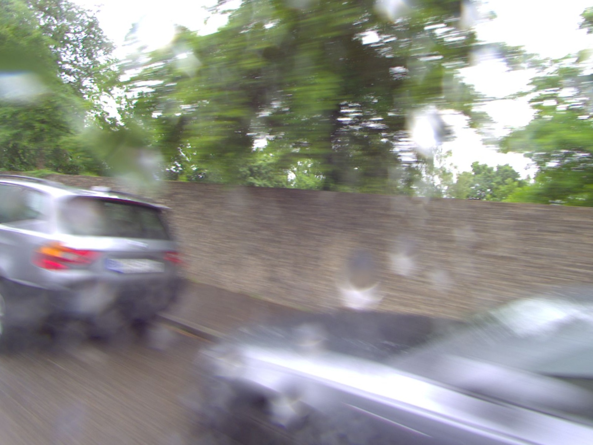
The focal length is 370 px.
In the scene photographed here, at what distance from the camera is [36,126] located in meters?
13.1

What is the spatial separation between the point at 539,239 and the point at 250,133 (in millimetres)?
4520

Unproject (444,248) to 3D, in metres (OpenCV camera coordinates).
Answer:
(2.24, 0.38, 5.41)

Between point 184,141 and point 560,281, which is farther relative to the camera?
point 184,141

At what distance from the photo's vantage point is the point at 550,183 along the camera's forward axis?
36.7 ft

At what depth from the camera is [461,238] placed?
5311 millimetres

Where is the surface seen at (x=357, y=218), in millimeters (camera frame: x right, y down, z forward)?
(1053, -57, 6281)

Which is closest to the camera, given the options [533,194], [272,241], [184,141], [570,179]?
[272,241]

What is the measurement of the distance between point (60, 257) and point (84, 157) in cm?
1025

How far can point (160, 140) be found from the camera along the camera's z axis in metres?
7.53

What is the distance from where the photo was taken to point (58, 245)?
336cm

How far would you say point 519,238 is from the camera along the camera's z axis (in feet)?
16.0

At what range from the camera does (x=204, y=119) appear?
5.19 metres

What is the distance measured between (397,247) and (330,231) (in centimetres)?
125

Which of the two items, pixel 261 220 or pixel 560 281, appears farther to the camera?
pixel 261 220

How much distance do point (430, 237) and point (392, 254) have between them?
656mm

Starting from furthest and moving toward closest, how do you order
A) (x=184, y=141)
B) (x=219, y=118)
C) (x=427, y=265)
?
1. (x=184, y=141)
2. (x=427, y=265)
3. (x=219, y=118)

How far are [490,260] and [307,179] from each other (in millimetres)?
48786

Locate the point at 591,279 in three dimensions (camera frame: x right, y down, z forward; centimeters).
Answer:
(372, 69, 440)

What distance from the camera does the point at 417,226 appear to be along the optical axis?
568 cm

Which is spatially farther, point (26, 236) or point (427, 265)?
point (427, 265)

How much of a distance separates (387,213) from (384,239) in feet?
1.34

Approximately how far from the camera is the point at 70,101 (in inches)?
534
